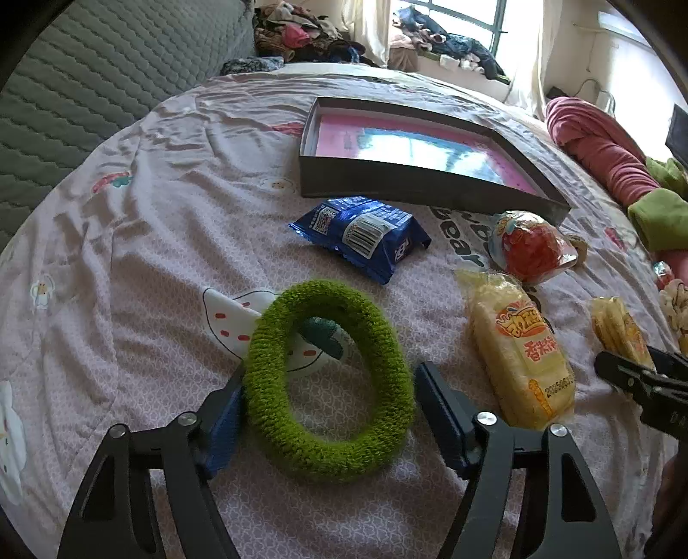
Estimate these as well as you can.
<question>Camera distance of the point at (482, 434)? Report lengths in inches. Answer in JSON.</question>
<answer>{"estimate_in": 2.5}</answer>
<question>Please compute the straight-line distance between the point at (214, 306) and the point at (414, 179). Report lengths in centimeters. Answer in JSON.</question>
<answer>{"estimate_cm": 18.0}</answer>
